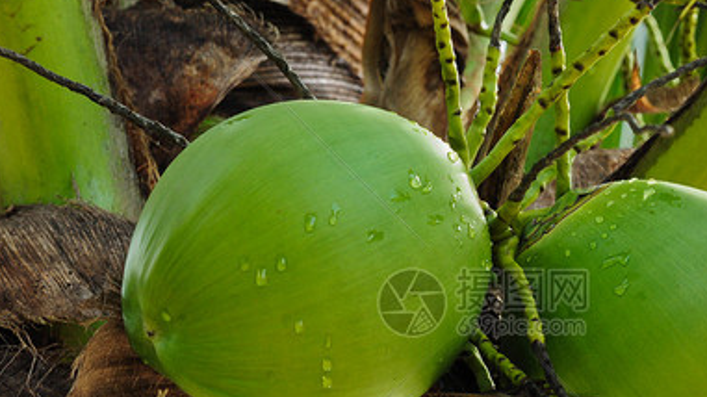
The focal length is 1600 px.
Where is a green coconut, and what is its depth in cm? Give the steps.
Position in the image: (308, 266)
Edges: (127, 318), (483, 217)
Apparent size = √((483 - 127)² + (318 - 217)²) = 370 px
True size ≈ 21.7 cm
Depth = focal length · true size / apparent size = 1600 · 21.7 / 370 = 93.8 cm
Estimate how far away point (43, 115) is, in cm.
124.1
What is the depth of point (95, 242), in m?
1.124
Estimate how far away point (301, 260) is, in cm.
91.0
